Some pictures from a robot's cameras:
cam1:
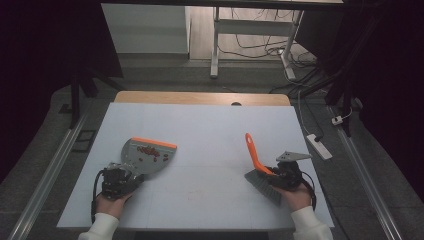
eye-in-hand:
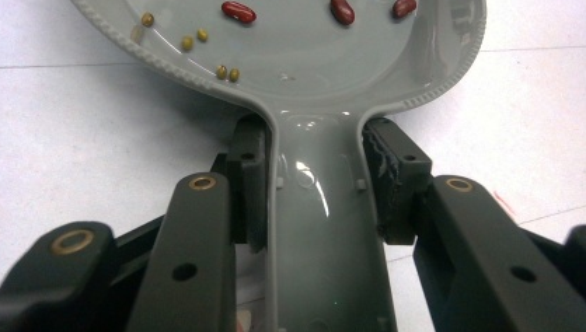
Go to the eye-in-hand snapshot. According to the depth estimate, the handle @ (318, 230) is 7.8 centimeters from the camera.
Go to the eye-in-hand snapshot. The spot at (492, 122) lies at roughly 14.7 centimeters from the camera.
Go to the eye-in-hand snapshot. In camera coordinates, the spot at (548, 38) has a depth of 18.1 centimeters.
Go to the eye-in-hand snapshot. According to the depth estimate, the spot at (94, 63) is 10.8 centimeters from the camera.
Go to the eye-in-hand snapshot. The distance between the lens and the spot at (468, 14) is 12.3 centimeters.
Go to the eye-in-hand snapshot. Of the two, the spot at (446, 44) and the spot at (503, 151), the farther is the spot at (503, 151).
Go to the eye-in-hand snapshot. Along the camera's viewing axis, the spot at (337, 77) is 12.2 centimeters out.
